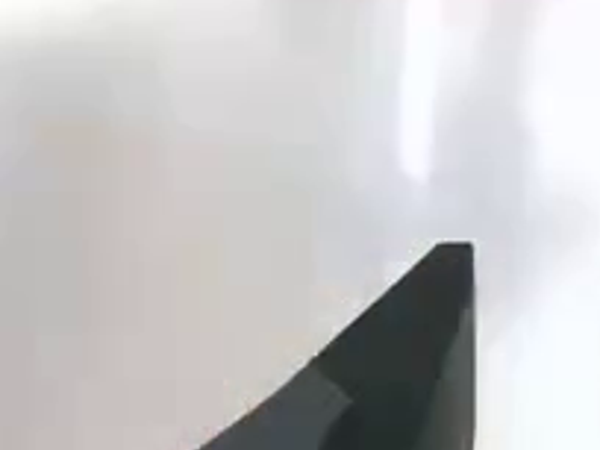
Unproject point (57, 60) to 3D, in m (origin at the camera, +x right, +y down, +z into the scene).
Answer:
(-0.112, -0.078, 0.467)

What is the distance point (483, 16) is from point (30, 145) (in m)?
0.211

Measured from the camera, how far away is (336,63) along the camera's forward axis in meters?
0.432

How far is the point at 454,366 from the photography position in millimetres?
80

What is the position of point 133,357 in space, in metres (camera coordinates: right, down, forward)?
(-0.061, 0.049, 0.384)

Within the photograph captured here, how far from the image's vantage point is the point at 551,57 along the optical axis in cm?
41.0

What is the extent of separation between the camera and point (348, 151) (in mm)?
409

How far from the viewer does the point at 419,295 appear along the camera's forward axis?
8.9cm

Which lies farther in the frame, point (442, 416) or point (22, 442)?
point (22, 442)

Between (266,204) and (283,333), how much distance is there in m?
0.058

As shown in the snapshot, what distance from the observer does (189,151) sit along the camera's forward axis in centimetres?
42.6

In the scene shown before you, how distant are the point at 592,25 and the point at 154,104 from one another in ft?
0.662

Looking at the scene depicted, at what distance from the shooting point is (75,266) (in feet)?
1.344

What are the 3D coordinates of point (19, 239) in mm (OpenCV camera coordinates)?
(-113, 5, 422)

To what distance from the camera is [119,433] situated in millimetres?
370

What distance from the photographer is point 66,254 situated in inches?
16.25

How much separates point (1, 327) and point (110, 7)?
165 millimetres

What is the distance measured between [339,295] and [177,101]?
12.6 cm

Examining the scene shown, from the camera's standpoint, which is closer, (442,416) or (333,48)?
(442,416)

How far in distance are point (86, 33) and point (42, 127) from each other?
5.5cm
